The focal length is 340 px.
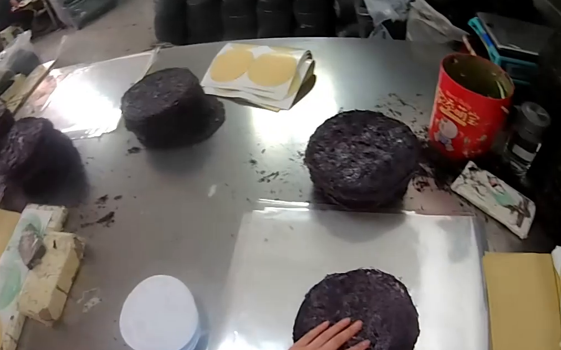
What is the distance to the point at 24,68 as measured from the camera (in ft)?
4.36

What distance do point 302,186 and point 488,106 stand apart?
1.403 feet

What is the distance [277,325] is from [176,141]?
51.1 centimetres

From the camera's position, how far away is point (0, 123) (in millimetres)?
911

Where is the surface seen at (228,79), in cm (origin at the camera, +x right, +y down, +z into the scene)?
(-14.4, -27.5, 94.0)

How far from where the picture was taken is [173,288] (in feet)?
1.79

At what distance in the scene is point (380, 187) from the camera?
57.1cm

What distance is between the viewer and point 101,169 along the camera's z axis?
0.81 metres

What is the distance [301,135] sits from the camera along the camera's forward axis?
80.7cm

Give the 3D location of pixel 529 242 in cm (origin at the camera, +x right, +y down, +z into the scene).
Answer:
(50.4, 12.6, 53.7)

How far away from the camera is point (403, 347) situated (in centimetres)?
45.0

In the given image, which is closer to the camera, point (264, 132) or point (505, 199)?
point (505, 199)

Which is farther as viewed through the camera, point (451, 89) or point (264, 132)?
point (264, 132)

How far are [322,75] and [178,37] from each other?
51.41 inches

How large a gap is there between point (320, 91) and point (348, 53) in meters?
0.20

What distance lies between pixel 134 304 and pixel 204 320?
12.5 centimetres

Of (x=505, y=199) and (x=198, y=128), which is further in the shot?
(x=198, y=128)

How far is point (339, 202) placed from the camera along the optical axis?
624mm

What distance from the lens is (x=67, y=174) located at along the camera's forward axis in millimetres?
807

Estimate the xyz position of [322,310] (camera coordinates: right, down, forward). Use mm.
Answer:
(72, 217, 517)

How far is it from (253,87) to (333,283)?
0.57 meters
